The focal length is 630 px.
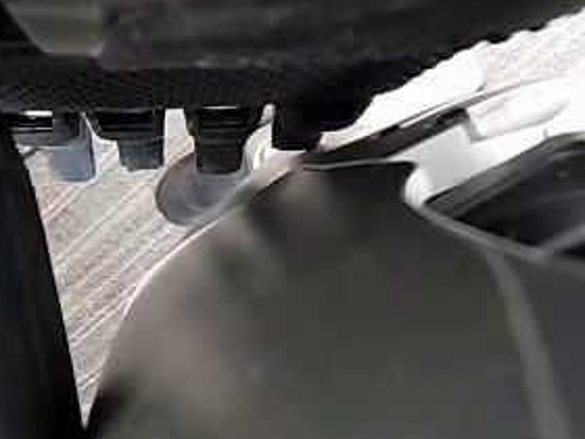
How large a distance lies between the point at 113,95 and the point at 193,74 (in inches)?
0.46

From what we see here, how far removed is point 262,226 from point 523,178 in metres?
0.044

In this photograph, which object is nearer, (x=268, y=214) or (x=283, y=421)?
(x=283, y=421)

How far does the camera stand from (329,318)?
0.286 feet

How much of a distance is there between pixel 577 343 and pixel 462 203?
0.046m

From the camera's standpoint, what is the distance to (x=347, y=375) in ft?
0.244

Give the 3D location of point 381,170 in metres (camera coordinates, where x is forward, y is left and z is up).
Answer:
(0.136, -0.017, 0.009)

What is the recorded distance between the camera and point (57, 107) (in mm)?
86

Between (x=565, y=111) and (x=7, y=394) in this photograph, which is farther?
(x=565, y=111)

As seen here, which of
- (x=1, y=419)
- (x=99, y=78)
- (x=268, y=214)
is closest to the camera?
(x=1, y=419)

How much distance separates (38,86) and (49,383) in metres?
0.038

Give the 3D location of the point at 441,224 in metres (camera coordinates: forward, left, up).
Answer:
(0.097, -0.021, -0.001)

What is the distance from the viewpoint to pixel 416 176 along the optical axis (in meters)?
0.130

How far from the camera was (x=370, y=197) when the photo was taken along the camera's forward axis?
11.8cm

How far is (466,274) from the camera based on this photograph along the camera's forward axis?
8.4 cm

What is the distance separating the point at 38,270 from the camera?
6.4cm

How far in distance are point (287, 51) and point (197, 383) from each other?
0.146ft

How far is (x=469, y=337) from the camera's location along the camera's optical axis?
75 millimetres

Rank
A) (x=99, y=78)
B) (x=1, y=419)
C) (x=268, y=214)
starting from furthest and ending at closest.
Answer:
1. (x=268, y=214)
2. (x=99, y=78)
3. (x=1, y=419)

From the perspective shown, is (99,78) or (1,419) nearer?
(1,419)

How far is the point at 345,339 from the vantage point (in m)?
0.082

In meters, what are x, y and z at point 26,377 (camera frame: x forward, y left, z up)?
(0.057, 0.026, -0.015)
